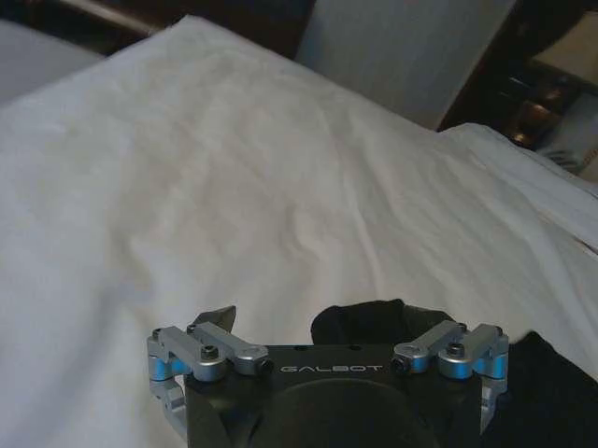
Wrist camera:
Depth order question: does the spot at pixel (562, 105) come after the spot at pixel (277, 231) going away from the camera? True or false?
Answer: True.
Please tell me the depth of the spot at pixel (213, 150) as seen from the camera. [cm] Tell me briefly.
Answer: Around 45.9 centimeters.
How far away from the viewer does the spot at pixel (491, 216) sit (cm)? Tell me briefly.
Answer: It's about 71.2 centimeters away.
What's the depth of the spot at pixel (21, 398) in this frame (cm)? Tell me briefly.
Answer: Close to 17.2 centimeters.
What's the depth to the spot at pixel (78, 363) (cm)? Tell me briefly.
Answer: 19.4 centimeters or so.
